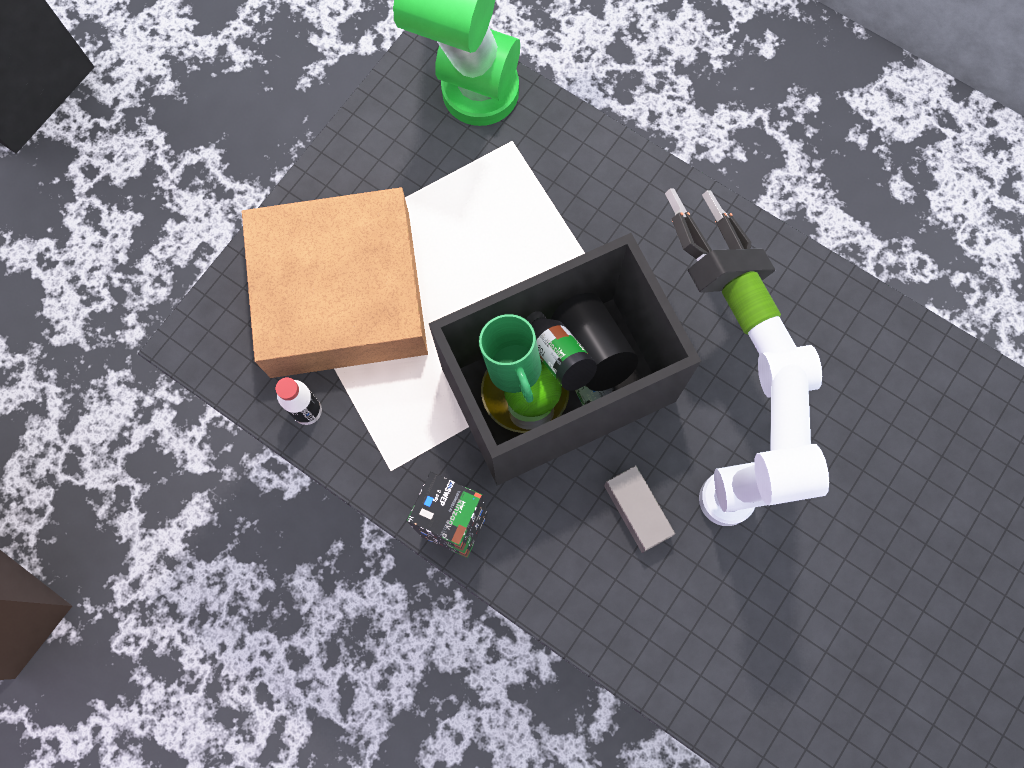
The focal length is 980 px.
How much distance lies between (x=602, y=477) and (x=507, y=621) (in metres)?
0.921

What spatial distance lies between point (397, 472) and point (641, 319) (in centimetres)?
42.6

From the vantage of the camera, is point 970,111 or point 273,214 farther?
point 970,111

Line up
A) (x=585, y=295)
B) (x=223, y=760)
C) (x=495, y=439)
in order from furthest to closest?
(x=223, y=760), (x=495, y=439), (x=585, y=295)

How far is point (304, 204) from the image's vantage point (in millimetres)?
1471

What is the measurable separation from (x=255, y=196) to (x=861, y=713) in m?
1.912

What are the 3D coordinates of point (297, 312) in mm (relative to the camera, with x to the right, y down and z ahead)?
(-314, -105, 1427)

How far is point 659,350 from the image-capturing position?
4.571 ft

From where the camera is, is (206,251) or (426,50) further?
(206,251)

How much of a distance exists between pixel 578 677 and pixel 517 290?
48.58 inches

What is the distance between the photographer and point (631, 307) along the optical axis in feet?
4.714

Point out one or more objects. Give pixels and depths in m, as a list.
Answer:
- bottle [298, 401]: 1.377 m

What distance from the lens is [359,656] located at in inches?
88.46

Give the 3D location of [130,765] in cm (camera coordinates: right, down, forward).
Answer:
(-85.7, 85.7, 219.1)

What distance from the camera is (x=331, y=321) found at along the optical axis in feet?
4.667

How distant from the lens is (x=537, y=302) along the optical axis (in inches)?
53.92

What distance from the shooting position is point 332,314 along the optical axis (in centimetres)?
142.5

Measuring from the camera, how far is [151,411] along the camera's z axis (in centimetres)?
240.3
